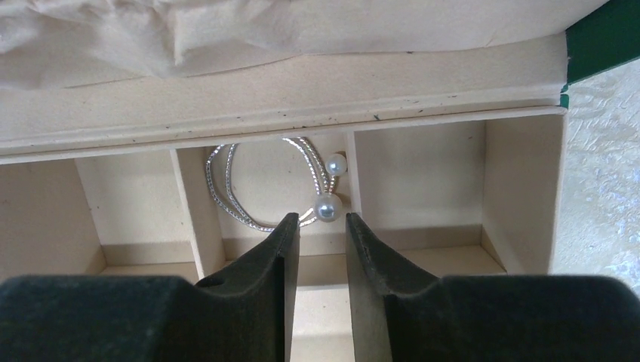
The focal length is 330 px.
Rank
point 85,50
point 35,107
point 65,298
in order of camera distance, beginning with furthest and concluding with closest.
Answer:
point 35,107 > point 85,50 > point 65,298

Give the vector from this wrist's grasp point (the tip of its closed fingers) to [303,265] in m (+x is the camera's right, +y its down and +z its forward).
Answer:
(-0.011, 0.029, 0.031)

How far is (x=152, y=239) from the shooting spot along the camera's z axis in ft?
0.613

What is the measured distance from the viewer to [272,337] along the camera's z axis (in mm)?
74

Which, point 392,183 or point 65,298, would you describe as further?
point 392,183

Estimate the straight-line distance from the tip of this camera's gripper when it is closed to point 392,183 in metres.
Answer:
0.049

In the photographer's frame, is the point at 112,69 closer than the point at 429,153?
Yes

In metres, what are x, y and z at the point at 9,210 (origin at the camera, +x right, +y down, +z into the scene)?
(-0.131, 0.010, 0.134)

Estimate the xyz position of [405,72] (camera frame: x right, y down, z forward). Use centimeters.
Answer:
(2.7, -3.9, 11.0)

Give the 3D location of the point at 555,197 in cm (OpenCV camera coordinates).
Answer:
(8.4, 0.4, 11.8)

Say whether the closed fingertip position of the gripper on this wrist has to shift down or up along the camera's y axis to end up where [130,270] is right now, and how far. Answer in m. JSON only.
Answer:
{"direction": "down", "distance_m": 0.034}

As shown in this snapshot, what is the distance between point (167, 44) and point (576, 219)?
0.221m

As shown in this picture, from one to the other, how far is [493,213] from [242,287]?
14.4 centimetres

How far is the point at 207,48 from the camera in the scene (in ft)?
0.267

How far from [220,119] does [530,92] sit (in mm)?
107

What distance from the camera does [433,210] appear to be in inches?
7.14

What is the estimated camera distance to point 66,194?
6.50 inches

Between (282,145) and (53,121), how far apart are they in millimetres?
93

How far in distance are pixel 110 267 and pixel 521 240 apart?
0.220m

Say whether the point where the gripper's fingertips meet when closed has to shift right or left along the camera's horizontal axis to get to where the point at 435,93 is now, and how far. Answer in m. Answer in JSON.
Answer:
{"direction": "right", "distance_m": 0.039}

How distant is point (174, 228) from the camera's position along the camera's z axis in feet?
0.607

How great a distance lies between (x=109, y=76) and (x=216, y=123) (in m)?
0.035

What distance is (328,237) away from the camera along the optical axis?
0.186 m

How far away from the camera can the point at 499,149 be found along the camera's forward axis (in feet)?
0.515

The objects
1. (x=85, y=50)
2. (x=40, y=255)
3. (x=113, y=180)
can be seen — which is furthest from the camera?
(x=113, y=180)

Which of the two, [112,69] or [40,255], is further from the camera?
[40,255]

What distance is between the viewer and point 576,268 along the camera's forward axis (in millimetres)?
198
